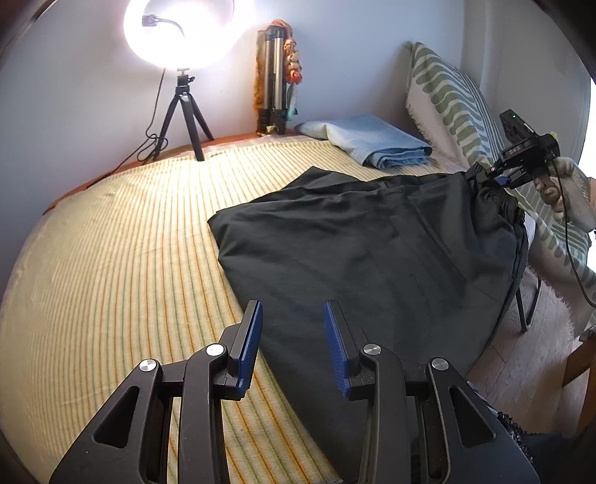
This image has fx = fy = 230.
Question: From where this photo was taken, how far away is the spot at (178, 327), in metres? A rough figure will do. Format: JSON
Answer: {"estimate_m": 0.15}

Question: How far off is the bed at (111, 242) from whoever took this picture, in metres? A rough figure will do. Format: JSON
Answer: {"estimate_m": 0.22}

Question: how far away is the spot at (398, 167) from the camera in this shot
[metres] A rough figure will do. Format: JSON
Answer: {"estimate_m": 0.41}

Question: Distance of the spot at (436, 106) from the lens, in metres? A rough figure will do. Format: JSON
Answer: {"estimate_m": 0.58}

